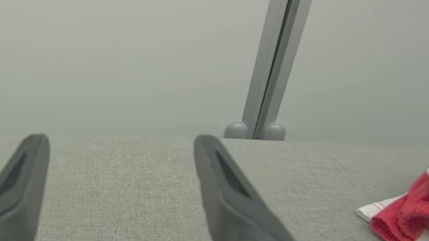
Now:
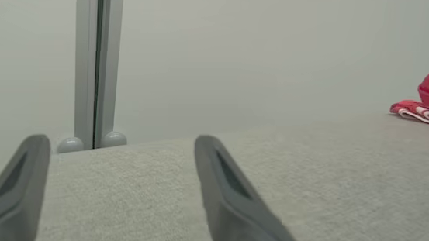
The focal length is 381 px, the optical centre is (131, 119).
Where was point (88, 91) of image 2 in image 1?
[260, 85]
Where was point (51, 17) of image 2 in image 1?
[244, 23]
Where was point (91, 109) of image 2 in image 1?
[260, 101]
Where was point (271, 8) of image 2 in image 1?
out of view
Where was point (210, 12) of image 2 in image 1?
[390, 30]
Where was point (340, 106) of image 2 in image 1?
out of view
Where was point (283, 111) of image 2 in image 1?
out of view
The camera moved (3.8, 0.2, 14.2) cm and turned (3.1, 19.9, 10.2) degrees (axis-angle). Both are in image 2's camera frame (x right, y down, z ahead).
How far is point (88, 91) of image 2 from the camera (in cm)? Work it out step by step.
Match in image 1: (260, 85)
Lens distortion: small
With the camera's turn undone = (260, 85) rotated by (-3.1, -19.9, -10.2) degrees = (118, 97)
Shift in x = 118 - 88 = 30 px
Pixels from centre = 118 - 131 = -13 px
Depth = (focal length * move right - pixels from centre * move ahead) / shift = (381 * 3.8 - (-13) * 14.2) / 30 = (1447.8 - (-184.6)) / 30 = 1632.4 / 30 = 54.4 cm
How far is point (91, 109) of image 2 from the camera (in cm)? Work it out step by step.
Match in image 1: (260, 101)
Lens distortion: small
With the camera's turn undone = (260, 101) rotated by (-3.1, -19.9, -10.2) degrees = (120, 112)
Shift in x = 120 - 91 = 29 px
Pixels from centre = 120 - 131 = -11 px
Depth = (focal length * move right - pixels from centre * move ahead) / shift = (381 * 3.8 - (-11) * 14.2) / 29 = (1447.8 - (-156.2)) / 29 = 1604 / 29 = 55.3 cm
